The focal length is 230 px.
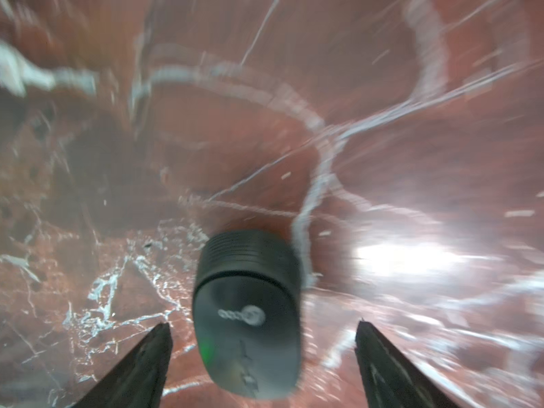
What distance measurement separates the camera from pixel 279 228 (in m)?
0.129

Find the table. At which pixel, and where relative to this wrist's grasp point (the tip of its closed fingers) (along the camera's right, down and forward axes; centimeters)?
(248, 315), offset (-0.7, -0.1, 1.2)

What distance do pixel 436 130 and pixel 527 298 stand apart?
0.309 feet

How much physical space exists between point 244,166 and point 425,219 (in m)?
0.097

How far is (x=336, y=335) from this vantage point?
0.138m

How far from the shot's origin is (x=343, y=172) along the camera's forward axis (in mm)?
119

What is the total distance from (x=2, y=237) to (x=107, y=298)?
3.36 inches

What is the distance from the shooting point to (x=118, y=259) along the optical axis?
0.144m

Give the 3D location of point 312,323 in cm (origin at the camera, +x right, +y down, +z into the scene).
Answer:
(2.4, 6.7, 13.8)

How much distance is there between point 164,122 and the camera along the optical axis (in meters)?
0.123

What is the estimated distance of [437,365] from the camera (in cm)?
13.5

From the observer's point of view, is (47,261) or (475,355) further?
(47,261)

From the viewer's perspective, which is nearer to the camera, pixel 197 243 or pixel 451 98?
pixel 451 98

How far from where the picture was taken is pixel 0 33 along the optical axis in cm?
12.3

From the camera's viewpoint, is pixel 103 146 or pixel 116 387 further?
pixel 103 146

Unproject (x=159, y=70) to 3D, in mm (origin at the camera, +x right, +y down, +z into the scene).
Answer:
(-59, -66, 118)

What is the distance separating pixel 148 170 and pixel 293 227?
9.0 centimetres

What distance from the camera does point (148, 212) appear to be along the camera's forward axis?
5.32 inches
